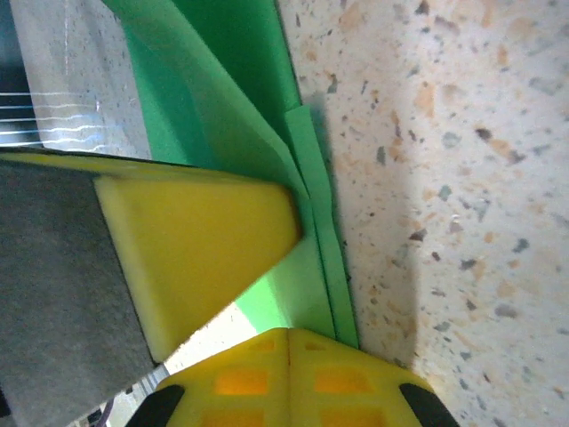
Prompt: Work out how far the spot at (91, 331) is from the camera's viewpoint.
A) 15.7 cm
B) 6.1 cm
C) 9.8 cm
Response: B)

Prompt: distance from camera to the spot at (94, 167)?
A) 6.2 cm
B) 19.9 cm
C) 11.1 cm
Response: A)

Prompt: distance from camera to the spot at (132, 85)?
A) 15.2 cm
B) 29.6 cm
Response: A)

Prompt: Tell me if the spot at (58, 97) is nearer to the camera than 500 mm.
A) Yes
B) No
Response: A)

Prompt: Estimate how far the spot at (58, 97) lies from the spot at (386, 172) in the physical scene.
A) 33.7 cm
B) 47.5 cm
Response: A)

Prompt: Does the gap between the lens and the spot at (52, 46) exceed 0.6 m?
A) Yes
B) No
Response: B)

